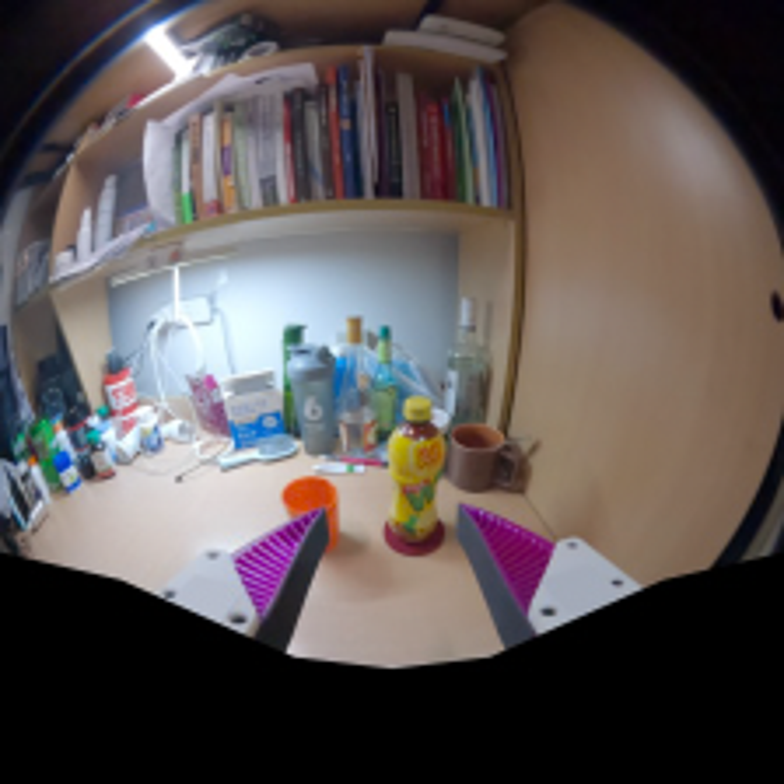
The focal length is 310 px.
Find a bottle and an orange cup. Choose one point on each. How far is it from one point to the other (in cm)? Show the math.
Bottle: pixel (418, 449), depth ~ 33.5 cm
Orange cup: pixel (306, 495), depth ~ 40.9 cm
Difference in the image plane ~ 17.5 cm
Depth difference = 40.9 - 33.5 = 7.4 cm
Straight-line distance = sqrt(difference in the image plane**2 + depth difference**2) = sqrt(17.5**2 + 7.4**2) = 19.0 cm
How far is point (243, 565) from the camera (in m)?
0.084
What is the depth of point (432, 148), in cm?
38.4
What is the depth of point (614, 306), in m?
0.272
